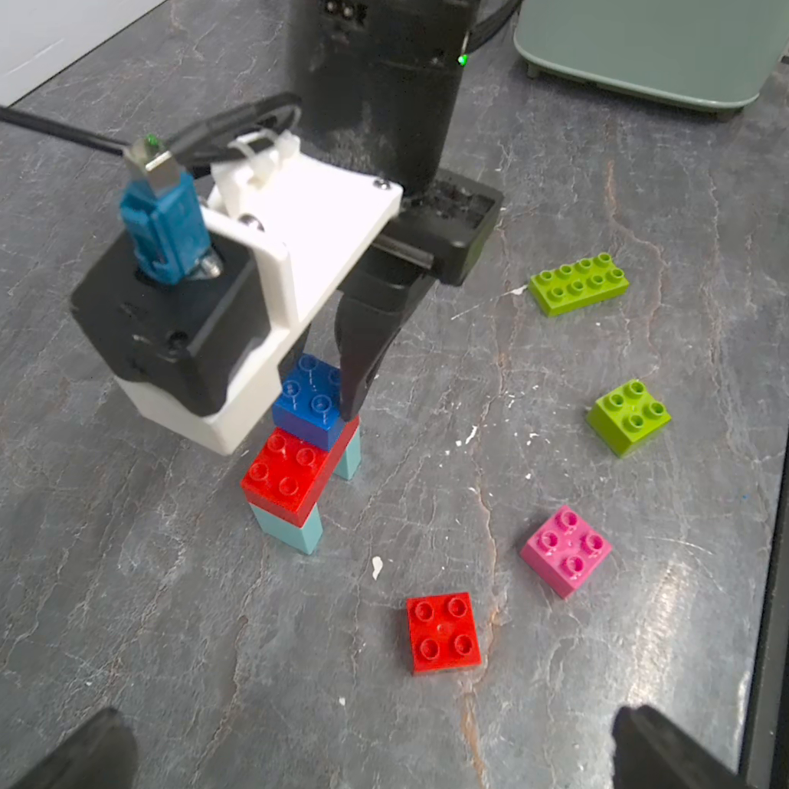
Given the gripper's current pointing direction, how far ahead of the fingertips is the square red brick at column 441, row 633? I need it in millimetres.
118 millimetres

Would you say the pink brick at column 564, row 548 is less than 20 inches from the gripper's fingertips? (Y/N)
Y

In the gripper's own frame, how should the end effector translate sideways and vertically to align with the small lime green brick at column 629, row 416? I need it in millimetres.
Right by 150 millimetres, down by 37 millimetres

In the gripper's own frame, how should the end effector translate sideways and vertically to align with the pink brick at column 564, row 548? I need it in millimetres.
Right by 100 millimetres, down by 81 millimetres

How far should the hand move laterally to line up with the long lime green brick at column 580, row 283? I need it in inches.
Right by 5.9 inches

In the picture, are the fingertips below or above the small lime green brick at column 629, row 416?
Below

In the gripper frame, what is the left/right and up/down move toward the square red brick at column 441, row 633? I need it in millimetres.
Right by 33 millimetres, down by 102 millimetres

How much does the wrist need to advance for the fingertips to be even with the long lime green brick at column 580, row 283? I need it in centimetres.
31.1 centimetres

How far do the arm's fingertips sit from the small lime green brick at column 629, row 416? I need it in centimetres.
26.1 centimetres

